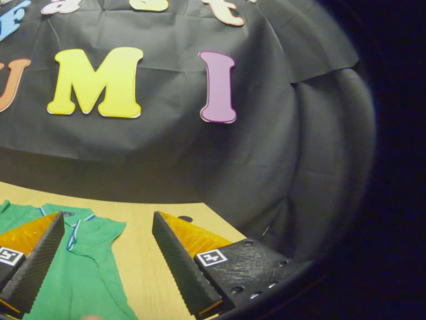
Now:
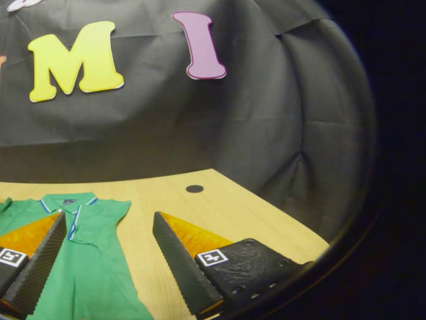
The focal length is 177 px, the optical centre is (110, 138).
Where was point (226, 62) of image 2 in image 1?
[238, 107]
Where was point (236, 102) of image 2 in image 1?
[238, 145]
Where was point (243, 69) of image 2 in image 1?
[252, 115]
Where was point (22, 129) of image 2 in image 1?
[34, 138]
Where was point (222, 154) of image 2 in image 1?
[215, 192]
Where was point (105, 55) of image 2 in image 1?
[128, 83]
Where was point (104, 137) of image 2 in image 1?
[111, 160]
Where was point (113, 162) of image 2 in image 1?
[114, 184]
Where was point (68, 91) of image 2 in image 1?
[86, 111]
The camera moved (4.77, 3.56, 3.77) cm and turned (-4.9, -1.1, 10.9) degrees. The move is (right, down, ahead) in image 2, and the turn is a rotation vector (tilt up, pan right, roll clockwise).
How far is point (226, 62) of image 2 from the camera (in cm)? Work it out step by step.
Match in image 1: (238, 107)
Lens distortion: too large to triangulate
Depth by eye ≈ 46.8 cm
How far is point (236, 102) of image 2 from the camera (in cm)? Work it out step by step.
Match in image 1: (238, 145)
Lens distortion: too large to triangulate
Depth by eye ≈ 50.1 cm
